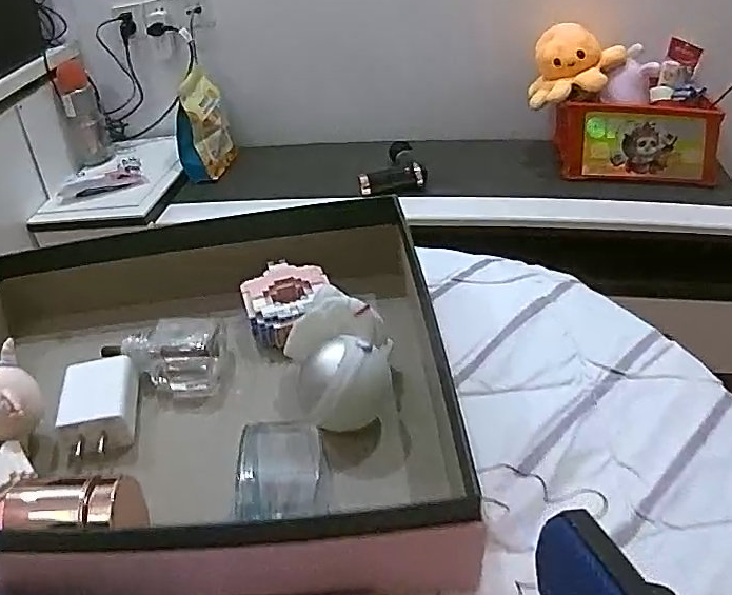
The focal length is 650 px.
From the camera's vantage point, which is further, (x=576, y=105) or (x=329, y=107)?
(x=329, y=107)

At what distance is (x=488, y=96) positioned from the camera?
4.441 ft

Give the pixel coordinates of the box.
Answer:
(443, 390)

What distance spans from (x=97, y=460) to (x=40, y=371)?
100 mm

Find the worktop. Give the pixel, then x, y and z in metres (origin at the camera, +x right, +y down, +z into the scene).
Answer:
(644,453), at (0.135, 0.072, 0.286)

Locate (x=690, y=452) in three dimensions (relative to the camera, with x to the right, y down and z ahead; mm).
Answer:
(160, 71, 282)

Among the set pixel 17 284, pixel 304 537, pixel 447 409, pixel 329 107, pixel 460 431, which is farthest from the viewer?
pixel 329 107

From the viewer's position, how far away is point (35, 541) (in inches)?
8.22

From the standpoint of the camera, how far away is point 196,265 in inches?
16.05

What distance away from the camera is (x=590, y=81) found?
1106mm

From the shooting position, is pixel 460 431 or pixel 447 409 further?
pixel 447 409

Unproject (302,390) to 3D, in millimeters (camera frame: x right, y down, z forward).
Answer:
(-29, 43, 300)

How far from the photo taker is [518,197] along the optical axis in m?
1.159

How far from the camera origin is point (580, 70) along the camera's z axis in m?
1.120

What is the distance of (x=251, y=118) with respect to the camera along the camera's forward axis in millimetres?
1456

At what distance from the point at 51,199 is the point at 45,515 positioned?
48.84 inches

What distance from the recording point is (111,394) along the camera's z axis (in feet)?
1.032

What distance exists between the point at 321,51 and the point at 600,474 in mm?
1248

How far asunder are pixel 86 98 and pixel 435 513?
140.8 centimetres
